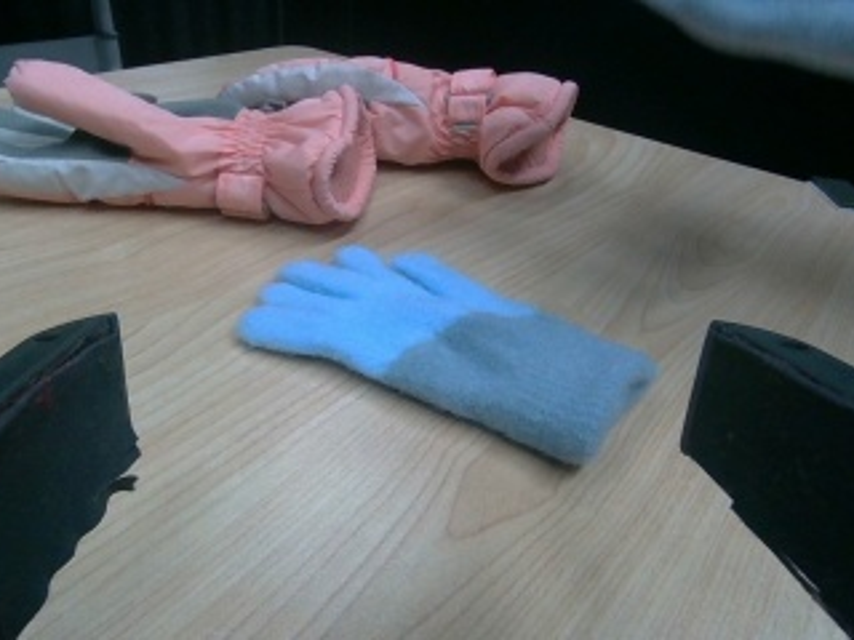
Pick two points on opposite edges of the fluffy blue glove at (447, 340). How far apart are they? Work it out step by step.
Real span ≈ 13.1 cm
Endpoints: (279, 277), (627, 407)
Span in pixels = √((627 - 279)² + (407 - 277)²) = 371 px
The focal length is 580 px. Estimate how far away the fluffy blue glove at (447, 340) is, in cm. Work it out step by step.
Distance from the camera = focal length × real span / span in pixels = 580 × 13.1 / 371 = 20.5 cm
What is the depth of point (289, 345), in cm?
19.7
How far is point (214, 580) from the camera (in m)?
0.134
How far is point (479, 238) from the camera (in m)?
0.278
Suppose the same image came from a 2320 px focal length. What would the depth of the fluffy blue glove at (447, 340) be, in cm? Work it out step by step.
Distance from the camera = focal length × real span / span in pixels = 2320 × 13.1 / 371 = 81.9 cm
